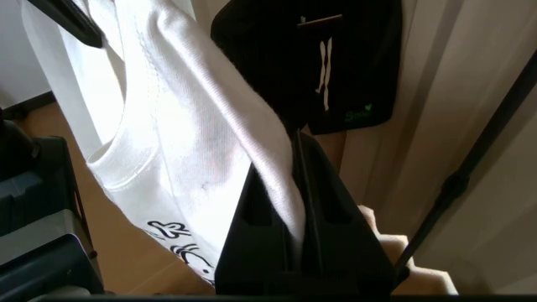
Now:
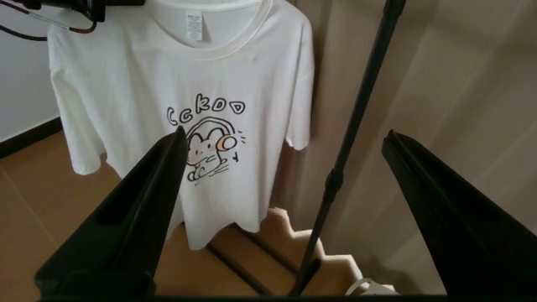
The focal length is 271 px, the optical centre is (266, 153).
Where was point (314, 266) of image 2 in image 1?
[404, 273]
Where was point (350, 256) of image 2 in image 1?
[446, 273]
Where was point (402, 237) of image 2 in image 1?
[528, 266]
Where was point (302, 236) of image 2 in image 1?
[389, 240]
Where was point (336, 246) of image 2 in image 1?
[429, 260]
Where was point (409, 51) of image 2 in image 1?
out of view
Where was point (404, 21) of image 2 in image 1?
out of view
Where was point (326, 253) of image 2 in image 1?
[416, 265]
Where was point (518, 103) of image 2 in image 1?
out of view
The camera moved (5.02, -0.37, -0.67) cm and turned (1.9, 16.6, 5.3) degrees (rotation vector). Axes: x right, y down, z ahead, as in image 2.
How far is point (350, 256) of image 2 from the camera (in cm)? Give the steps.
Match in image 1: (446, 273)
Lens distortion: small
Without the rotation = (446, 273) rotated by (-1.9, -16.6, -5.3) degrees = (359, 255)
Shift in x = 359 - 350 = 9 px, too small to triangulate
Depth by eye: about 121.9 cm
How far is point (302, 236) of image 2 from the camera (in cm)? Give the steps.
Match in image 1: (389, 240)
Lens distortion: small
Without the rotation = (389, 240) rotated by (-1.9, -16.6, -5.3) degrees = (311, 235)
Shift in x = 311 - 302 = 9 px, too small to triangulate
Depth by eye: about 131.8 cm
